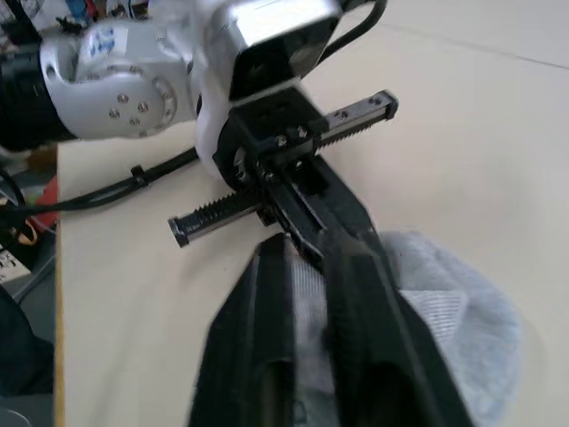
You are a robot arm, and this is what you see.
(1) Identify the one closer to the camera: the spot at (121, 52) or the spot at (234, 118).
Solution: the spot at (234, 118)
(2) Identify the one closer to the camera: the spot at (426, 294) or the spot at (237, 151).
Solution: the spot at (426, 294)
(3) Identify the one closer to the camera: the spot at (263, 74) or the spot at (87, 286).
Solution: the spot at (263, 74)
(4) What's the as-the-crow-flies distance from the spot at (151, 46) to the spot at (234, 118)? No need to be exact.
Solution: about 0.08 m
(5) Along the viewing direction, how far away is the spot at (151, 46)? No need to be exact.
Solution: about 0.19 m
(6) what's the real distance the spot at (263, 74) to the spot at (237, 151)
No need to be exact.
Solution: about 0.04 m
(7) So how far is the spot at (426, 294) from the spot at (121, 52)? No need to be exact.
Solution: about 0.18 m
